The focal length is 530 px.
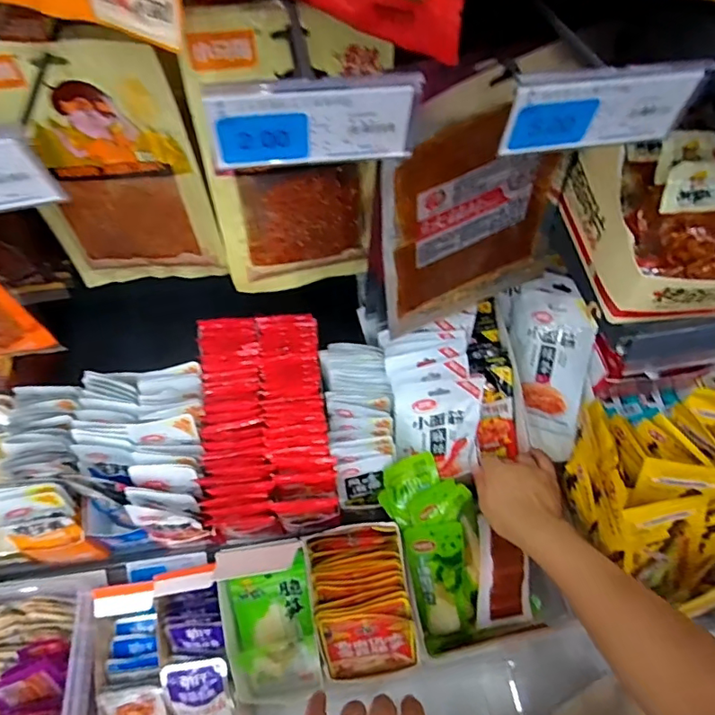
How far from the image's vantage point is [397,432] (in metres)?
0.598

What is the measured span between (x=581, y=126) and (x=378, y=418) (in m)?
0.364

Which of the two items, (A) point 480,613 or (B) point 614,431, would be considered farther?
(A) point 480,613

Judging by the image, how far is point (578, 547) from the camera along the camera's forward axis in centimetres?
46.2

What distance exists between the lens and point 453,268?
516 mm

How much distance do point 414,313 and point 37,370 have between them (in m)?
0.533

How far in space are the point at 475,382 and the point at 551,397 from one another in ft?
0.561

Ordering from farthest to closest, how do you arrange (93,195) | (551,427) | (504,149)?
(551,427), (93,195), (504,149)

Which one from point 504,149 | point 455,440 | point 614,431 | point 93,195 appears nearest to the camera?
point 504,149

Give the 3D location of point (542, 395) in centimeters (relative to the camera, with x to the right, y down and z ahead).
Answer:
(24.3, 5.0, 69.4)

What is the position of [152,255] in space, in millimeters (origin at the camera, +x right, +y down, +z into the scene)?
(-216, -107, 553)

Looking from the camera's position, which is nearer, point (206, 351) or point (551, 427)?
point (206, 351)

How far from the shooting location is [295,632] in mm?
564

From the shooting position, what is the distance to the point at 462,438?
0.618m

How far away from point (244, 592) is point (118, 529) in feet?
0.688

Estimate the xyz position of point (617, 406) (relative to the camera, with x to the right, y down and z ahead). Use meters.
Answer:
(0.344, 0.065, 0.699)

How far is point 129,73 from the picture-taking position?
0.395 m

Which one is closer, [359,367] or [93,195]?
[93,195]

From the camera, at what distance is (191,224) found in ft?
1.700

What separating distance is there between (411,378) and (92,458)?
0.365m

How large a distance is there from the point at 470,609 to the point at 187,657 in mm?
325

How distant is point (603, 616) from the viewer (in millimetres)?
415

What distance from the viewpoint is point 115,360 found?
77.0cm
